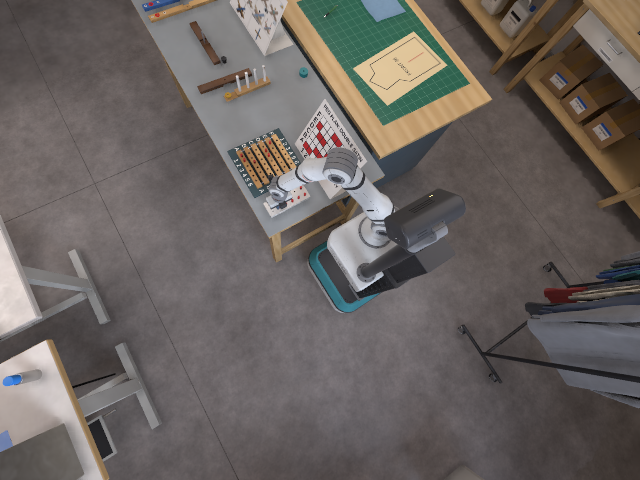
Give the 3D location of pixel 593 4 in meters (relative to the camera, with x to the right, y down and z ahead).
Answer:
(1.902, -1.637, 2.124)

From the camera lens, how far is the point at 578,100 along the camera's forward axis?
2624mm

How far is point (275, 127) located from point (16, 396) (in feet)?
5.403

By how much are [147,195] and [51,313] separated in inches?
38.55

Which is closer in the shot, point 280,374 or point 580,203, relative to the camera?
point 280,374

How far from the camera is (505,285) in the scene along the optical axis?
97.08 inches

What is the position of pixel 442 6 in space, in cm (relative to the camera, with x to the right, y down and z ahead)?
(127.5, -243.0, 317.9)

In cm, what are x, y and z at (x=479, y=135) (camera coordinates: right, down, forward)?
(146.9, -96.2, 281.3)

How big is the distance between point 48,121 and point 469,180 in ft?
11.429

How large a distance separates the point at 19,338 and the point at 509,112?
169.92 inches

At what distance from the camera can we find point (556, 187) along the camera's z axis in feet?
9.051

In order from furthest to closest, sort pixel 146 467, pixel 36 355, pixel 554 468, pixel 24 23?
pixel 24 23 → pixel 554 468 → pixel 146 467 → pixel 36 355

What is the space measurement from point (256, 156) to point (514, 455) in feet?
8.669

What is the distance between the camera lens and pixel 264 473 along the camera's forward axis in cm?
196.1

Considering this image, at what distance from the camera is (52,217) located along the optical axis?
2.223 m

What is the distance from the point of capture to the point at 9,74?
8.105ft

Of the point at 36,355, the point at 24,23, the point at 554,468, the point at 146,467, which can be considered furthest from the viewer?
the point at 24,23

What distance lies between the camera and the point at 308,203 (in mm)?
1544

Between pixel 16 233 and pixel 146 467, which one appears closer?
pixel 146 467

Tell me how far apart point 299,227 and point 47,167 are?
6.416 ft

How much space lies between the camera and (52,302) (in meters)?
2.081

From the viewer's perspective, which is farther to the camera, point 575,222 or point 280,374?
point 575,222

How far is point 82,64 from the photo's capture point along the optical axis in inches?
100.92
